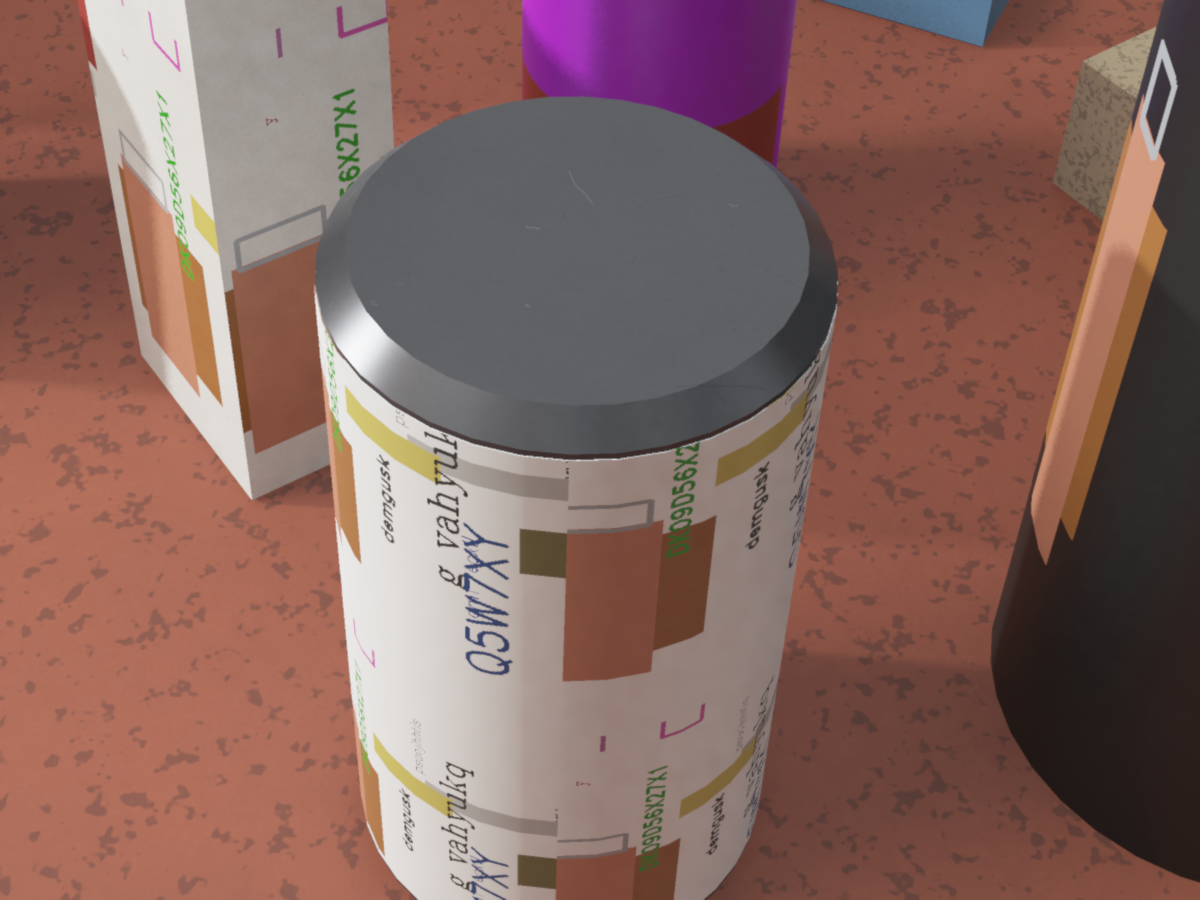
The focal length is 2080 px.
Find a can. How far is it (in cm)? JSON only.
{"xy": [569, 491], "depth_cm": 24.5}
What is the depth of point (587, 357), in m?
0.24
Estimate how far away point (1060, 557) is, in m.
0.33
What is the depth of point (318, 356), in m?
0.38
